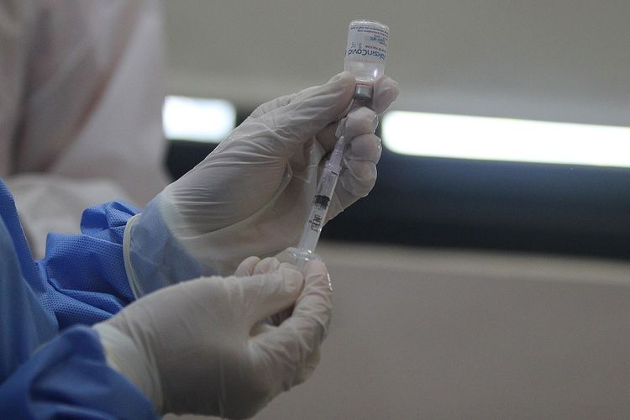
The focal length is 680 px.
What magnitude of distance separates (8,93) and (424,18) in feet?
3.73

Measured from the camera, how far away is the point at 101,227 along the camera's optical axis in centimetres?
107

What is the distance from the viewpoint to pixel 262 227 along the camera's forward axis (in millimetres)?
1012

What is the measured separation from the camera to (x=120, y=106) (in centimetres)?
194

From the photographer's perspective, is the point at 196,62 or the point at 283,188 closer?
the point at 283,188

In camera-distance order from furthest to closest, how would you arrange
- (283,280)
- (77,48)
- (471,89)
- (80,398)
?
(471,89) → (77,48) → (283,280) → (80,398)

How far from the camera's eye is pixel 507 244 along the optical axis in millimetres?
2328

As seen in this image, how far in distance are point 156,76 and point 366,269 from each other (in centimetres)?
89

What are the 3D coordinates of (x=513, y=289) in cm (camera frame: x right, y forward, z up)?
(63, 216, -25)

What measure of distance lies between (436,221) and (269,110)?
4.59ft

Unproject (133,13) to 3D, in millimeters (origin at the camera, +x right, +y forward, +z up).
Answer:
(-540, 2025, 586)

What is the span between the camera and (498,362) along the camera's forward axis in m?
1.97

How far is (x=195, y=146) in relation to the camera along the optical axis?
2332 millimetres

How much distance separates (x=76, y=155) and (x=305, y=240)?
118cm

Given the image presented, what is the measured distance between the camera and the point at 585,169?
215 centimetres

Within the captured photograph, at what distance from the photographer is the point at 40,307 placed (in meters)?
0.83

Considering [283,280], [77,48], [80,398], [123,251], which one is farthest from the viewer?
[77,48]

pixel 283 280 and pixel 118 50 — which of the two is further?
pixel 118 50

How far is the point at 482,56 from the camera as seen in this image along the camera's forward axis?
7.16 ft

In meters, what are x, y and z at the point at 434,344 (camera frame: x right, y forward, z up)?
(0.36, 2.05, -0.41)

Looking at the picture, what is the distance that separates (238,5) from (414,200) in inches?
34.9

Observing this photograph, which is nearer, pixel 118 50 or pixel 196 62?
pixel 118 50

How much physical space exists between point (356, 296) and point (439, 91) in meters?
0.74
